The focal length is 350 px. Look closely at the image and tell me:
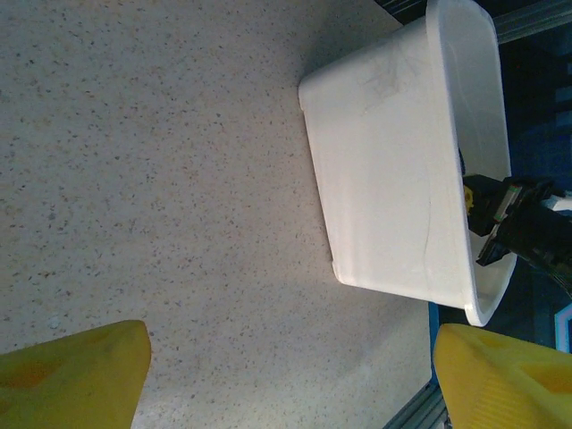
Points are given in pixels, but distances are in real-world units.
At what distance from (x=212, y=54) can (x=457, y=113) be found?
1.137 ft

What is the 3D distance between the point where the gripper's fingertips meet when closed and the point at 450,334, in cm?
4.0

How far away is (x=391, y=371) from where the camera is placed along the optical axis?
57.7 cm

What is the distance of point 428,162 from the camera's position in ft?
1.06

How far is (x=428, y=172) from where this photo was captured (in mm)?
327

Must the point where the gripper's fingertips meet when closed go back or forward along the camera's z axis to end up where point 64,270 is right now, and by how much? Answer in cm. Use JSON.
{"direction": "forward", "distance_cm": 14.5}

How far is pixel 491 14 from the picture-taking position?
0.64m

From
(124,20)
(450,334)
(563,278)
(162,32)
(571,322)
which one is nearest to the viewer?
(450,334)

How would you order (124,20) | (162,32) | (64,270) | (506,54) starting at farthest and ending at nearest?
(506,54) → (162,32) → (124,20) → (64,270)

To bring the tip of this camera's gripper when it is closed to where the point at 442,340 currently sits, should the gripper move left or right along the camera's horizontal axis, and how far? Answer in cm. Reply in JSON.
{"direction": "right", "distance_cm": 3.9}

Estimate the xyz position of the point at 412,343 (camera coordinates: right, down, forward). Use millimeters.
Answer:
(234, 239, 639)

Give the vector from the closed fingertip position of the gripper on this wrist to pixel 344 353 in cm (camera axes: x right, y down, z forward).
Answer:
(7.9, 15.8, 38.5)

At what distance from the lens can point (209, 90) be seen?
0.33m

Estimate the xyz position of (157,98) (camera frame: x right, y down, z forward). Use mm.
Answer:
(-108, -97, 293)

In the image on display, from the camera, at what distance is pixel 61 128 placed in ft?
0.78

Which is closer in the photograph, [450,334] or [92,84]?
[450,334]

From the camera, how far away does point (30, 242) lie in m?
0.22

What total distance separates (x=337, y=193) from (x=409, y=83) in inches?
5.78

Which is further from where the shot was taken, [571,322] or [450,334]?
[571,322]

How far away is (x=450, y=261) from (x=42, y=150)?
350 mm

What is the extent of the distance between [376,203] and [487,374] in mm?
319

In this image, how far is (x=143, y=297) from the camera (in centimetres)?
27.8

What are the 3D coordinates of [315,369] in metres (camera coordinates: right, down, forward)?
(0.037, 0.194, 0.433)

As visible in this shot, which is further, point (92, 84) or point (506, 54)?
point (506, 54)

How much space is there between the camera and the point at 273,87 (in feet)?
1.30

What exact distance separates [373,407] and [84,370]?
56.1 centimetres

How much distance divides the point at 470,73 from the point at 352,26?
0.19m
